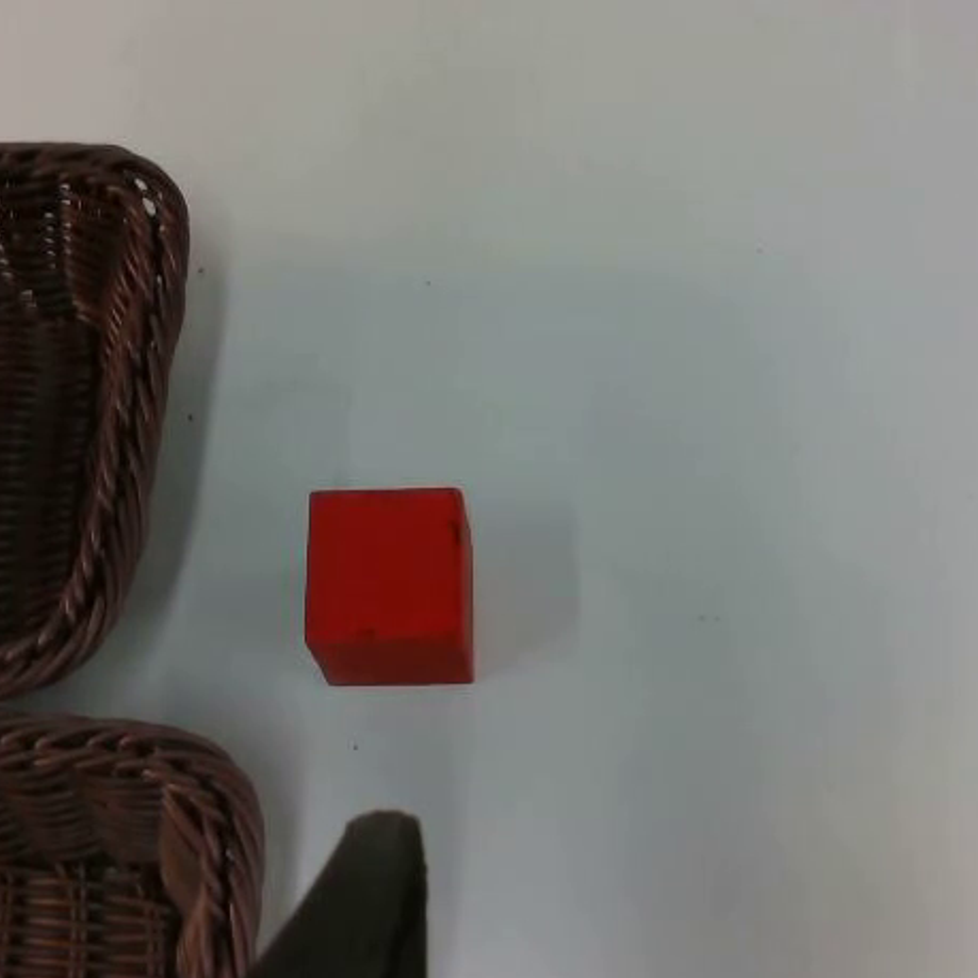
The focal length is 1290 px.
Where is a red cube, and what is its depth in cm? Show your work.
Location: (388, 552)
Edge pixels: (385, 491), (390, 685)
Size in the image = √((390 - 385)² + (685 - 491)²) = 194 px
Physical size ≈ 6.5 cm
Depth = focal length · physical size / size in the image = 1290 · 6.5 / 194 = 43.2 cm
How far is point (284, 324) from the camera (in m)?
0.490
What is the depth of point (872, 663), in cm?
42.3
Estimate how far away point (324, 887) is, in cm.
9.8
